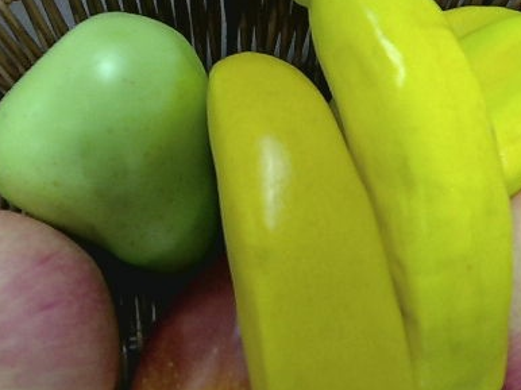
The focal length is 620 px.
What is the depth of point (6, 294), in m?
0.16
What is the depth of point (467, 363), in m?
0.14
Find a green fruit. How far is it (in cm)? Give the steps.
Pixel: (97, 147)
Opposite edges: (74, 233), (174, 30)
Apparent span = √((174 − 74)² + (233 − 30)²) = 226 px
Actual span ≈ 6.9 cm
Distance from the camera = focal length × actual span ÷ apparent span = 620 × 6.9 ÷ 226 = 18.9 cm
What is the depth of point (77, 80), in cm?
17.6
